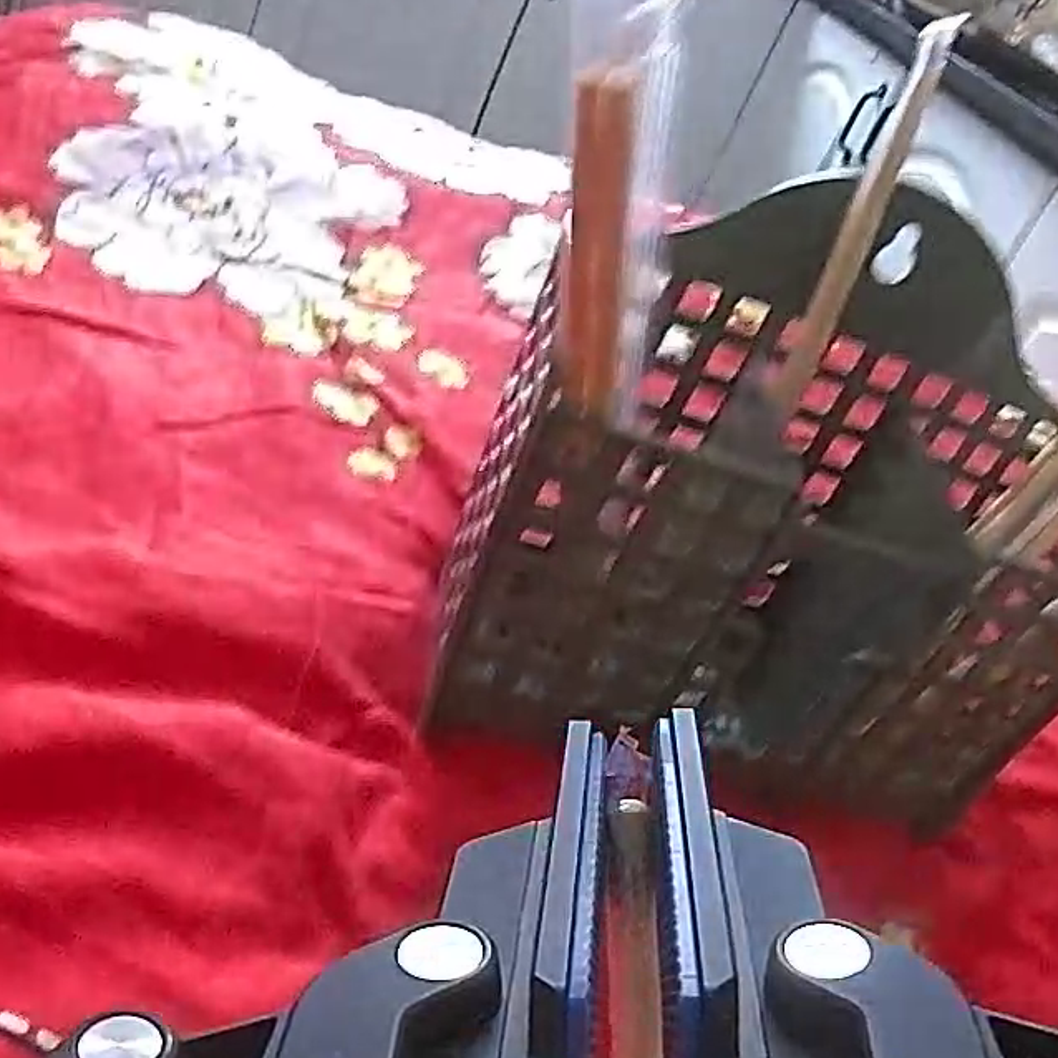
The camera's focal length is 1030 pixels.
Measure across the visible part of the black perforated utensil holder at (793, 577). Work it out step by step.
Actual size ≈ 14.7 cm
Edge pixels: (758, 783), (867, 274)
Apparent size = √((867 - 758)² + (783 - 274)²) = 521 px
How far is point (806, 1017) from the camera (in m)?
0.073
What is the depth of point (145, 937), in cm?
18.7
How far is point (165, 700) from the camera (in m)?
0.231
